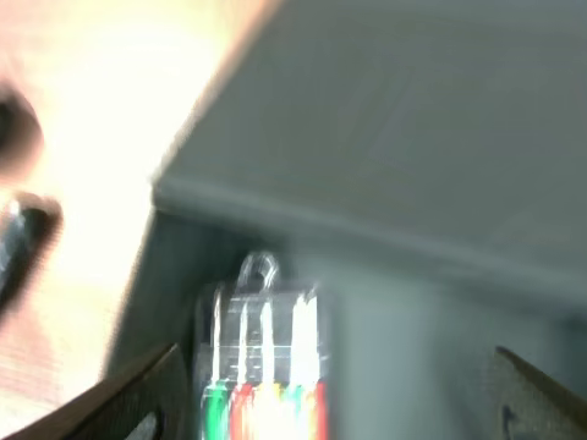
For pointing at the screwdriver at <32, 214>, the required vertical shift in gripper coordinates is down.
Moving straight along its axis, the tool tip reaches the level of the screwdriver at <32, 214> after 0.155m.
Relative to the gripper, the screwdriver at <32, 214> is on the left.
